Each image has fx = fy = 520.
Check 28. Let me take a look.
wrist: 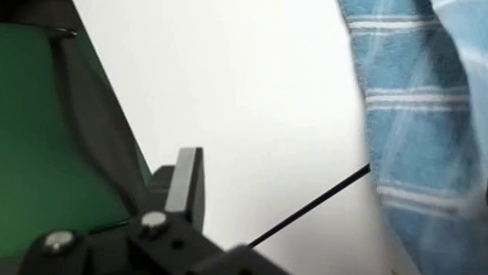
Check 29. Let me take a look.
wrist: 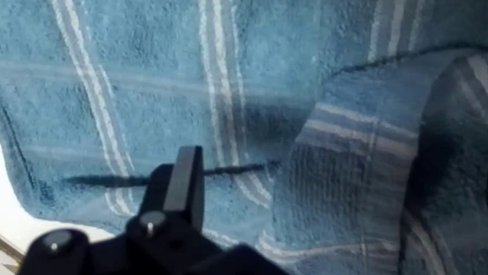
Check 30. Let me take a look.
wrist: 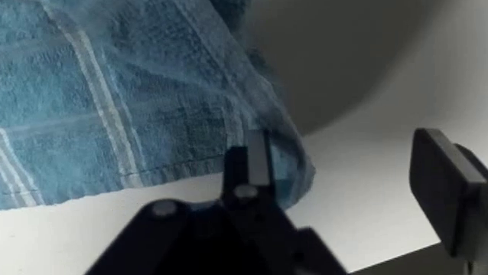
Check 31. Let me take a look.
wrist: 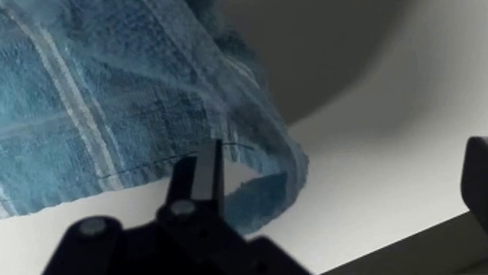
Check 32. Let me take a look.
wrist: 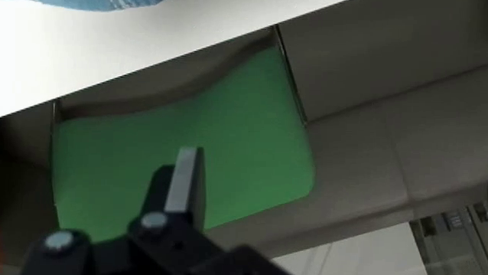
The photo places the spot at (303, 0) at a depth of 18.3 in.
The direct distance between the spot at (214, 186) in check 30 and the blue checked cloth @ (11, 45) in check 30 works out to 5.4 in.
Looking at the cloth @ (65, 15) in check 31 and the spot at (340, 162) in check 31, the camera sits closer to the cloth @ (65, 15) in check 31.
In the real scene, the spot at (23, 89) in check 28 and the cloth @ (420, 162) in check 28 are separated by 33.4 in, point to point.
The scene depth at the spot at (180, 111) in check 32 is 38.4 in.
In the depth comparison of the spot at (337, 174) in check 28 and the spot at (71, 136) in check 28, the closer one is the spot at (337, 174) in check 28.
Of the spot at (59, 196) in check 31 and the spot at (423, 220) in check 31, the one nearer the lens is the spot at (59, 196) in check 31.
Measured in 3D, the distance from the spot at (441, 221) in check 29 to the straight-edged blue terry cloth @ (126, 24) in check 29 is 5.1 in.
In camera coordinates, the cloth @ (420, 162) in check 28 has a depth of 14.6 in.
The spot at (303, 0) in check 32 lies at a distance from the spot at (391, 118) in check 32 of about 38.4 in.
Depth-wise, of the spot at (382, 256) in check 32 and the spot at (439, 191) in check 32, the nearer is the spot at (439, 191) in check 32.
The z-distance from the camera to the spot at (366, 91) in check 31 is 10.4 in.
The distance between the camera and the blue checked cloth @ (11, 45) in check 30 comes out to 8.1 in.
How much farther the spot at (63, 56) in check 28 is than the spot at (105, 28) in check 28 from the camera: 21.4 in.
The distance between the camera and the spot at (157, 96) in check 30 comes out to 9.7 in.
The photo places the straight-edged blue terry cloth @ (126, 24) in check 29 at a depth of 7.2 in.
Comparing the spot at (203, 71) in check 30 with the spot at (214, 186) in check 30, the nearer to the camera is the spot at (203, 71) in check 30.
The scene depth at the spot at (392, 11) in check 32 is 40.3 in.
